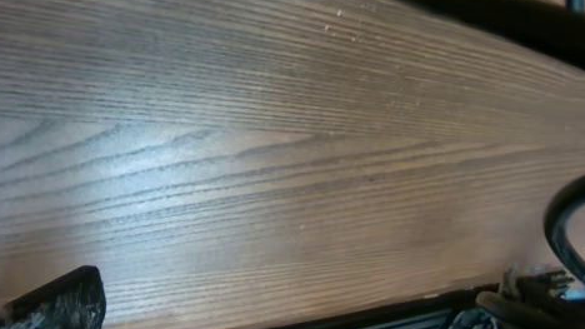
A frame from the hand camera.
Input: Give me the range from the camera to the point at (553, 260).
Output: About 548 millimetres from the camera.
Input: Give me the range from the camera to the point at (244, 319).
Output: About 357 millimetres from the camera.
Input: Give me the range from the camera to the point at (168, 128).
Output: About 227 millimetres from the camera.
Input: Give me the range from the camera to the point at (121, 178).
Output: About 235 millimetres from the camera.
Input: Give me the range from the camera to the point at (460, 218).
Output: About 397 millimetres from the camera.
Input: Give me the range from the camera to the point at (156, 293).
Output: About 298 millimetres from the camera.
